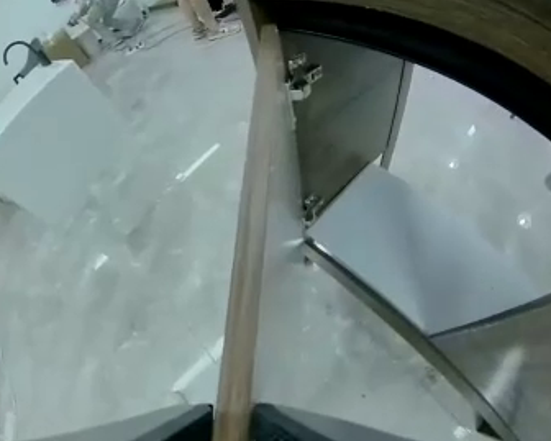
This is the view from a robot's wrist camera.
Report the depth value at the point at (340,159).
Answer:
Its depth is about 53.6 cm.
What's the camera depth reading for the point at (161,145)?
Answer:
Roughly 129.9 cm from the viewpoint.
I'd like to know the distance between the point at (412,204) and the point at (451,223).
Answer:
I'd say 10.9 cm.
What's the front-to-back distance from the point at (420,259) to the point at (74,312), relative to the camera?
Answer:
Depth difference is 31.2 cm.
How far does the point at (451,223) lie from the point of view of this shot?
Answer:
Looks like 57.1 cm.
Quick one: depth of the point at (412,204)?
Answer:
Around 61.3 cm.
Tell me the distance from the viewpoint to the point at (441,136).
Answer:
Approximately 99.9 cm.
The point at (340,159) from the point at (161,145), distance?
Answer:
roughly 111.6 cm
